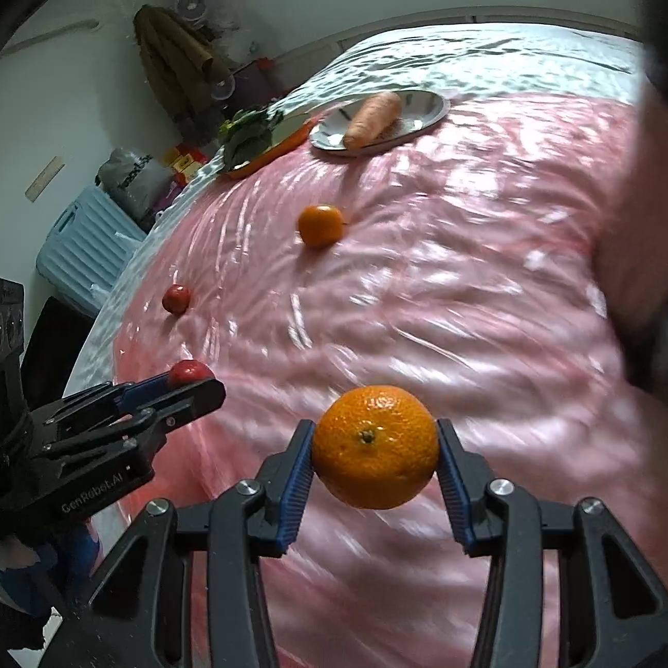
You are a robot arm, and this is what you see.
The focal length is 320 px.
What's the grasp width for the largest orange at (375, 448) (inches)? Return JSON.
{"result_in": 1.7}
